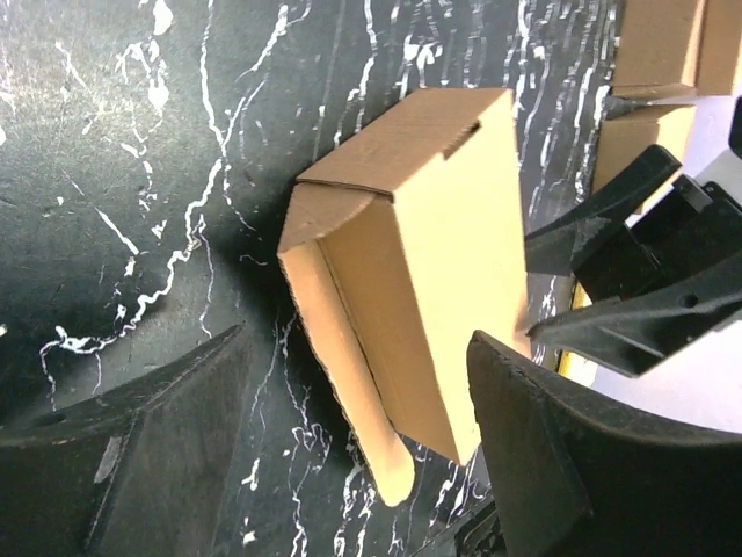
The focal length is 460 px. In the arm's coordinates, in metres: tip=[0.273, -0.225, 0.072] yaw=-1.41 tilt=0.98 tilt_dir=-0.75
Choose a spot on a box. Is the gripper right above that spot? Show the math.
Box: pixel (400, 248)
Spot straight below the gripper: (251, 297)
Offset right in the image ≈ 0.031 m
Offset up in the image ≈ 0.023 m
Image right, in the arm's axes = (cos(yaw), sin(yaw)) = (cos(-1.41), sin(-1.41)) = (0.160, -0.987)
Image up, in the arm's axes = (-sin(yaw), cos(yaw)) = (0.987, 0.160)
Move = offset right · image right + offset up · image up = 0.031 · (0.160, -0.987) + 0.023 · (0.987, 0.160) = (0.028, -0.027) m
New position = tip + move = (0.273, -0.225) + (0.028, -0.027) = (0.301, -0.252) m
Distance to move = √(0.028² + (-0.027)²) = 0.039 m
Lined up (within 0.02 m)? 0.039 ≥ 0.02, so no
